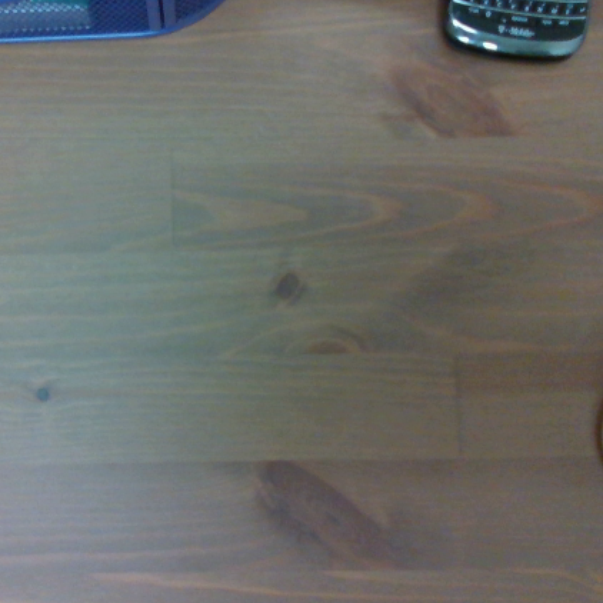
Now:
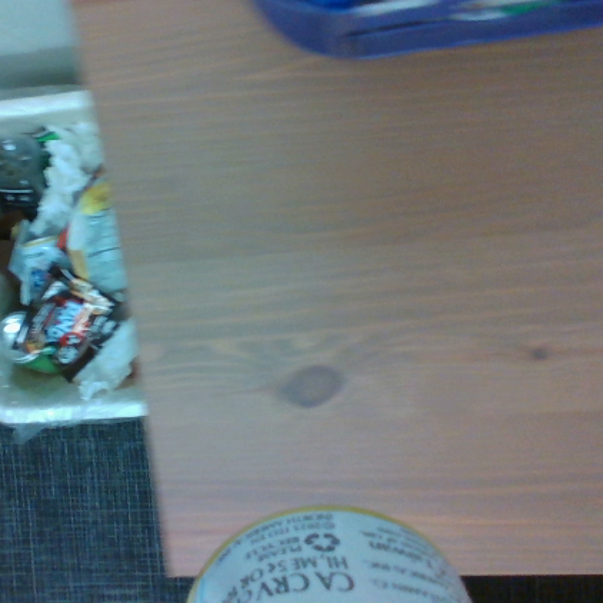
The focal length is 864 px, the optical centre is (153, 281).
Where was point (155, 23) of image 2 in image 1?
out of view
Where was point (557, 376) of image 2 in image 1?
[60, 423]
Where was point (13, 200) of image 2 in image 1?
out of view
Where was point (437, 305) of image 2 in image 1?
out of view
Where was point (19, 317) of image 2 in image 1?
out of view
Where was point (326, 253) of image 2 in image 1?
out of view
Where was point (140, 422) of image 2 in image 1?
out of view
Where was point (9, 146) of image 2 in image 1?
out of view
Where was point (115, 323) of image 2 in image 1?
out of view
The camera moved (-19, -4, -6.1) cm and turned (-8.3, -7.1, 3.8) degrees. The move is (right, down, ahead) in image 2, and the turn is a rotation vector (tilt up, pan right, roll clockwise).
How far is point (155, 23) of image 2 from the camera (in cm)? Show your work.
In image 1: out of view, so can't triangulate
Depth ≈ 44.4 cm
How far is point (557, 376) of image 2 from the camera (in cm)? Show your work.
In image 1: (60, 423)
Lens distortion: small
With the camera's turn undone = (60, 423) rotated by (8.3, 7.1, -3.8) degrees = (173, 298)
Parallax in x = 173 − 557 = -384 px
Pixels from centre = 173 − 153 = 20 px
Depth = (focal length × move right − pixels from centre × move ahead) / parallax = (864 × (-19) − 20 × (-6.1)) / (-384) = (-16416 − (-122)) / (-384) = -16294 / (-384) = 42.4 cm
